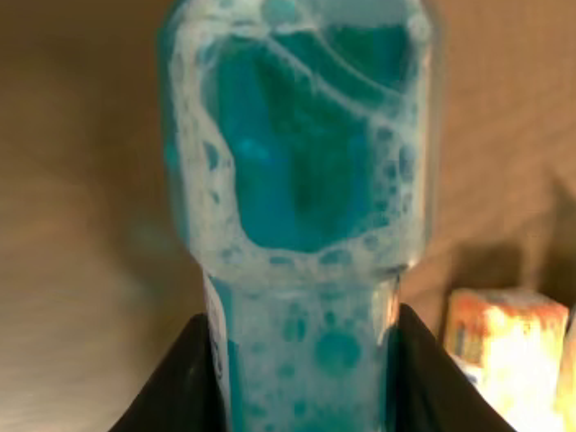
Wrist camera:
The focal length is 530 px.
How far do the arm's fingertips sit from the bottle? 56mm
